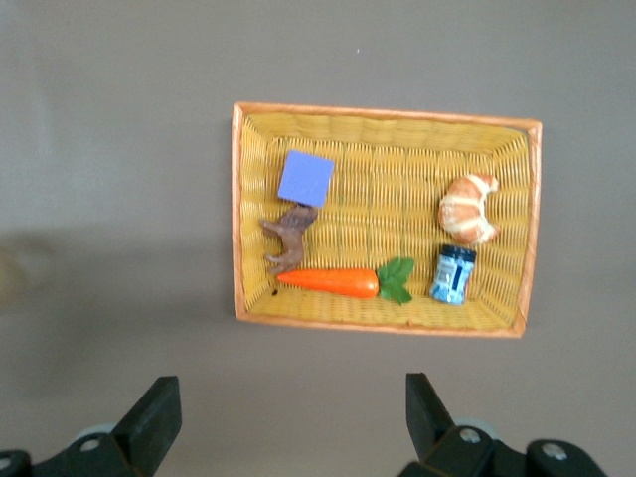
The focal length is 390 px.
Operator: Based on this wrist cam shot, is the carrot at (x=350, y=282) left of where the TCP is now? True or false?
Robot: False
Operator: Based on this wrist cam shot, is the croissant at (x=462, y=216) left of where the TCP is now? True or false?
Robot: False
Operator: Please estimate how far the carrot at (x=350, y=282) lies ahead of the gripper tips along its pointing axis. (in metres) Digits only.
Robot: 0.374
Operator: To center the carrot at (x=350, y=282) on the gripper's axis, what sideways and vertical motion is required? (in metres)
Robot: 0.057 to the right, 0.044 down
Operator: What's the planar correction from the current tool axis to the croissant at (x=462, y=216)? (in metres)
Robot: 0.204 to the right, 0.051 up
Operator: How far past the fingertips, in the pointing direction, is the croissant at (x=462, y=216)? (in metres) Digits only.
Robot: 0.353
